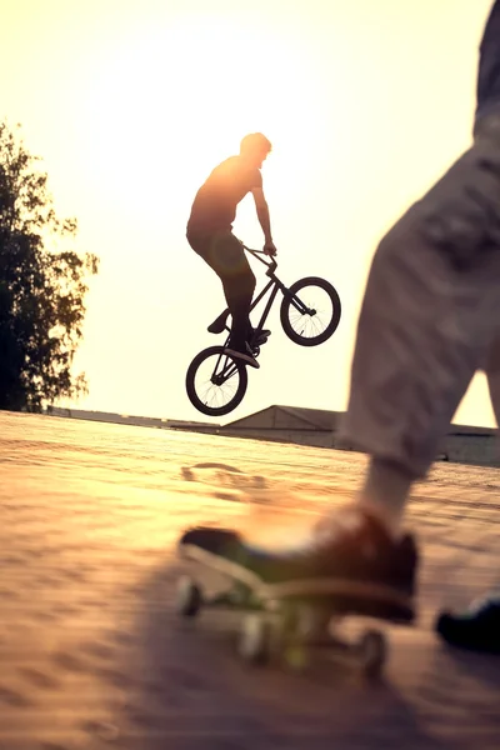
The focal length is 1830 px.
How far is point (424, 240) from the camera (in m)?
3.021
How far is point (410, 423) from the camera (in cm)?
299.6
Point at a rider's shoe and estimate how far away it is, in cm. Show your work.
Location: (346, 563)
Edge pixels: (243, 544), (415, 576)
Apparent size = √((415 - 243)² + (576 - 544)²) = 175 px
Real size ≈ 27.8 cm
Depth = focal length · real size / apparent size = 1830 · 27.8 / 175 = 290.7 cm
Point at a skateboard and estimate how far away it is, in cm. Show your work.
Location: (284, 608)
Edge pixels: (179, 553), (386, 648)
Apparent size = √((386 - 179)² + (648 - 553)²) = 228 px
Real size ≈ 35.9 cm
Depth = focal length · real size / apparent size = 1830 · 35.9 / 228 = 288.1 cm
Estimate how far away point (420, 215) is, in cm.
302.5
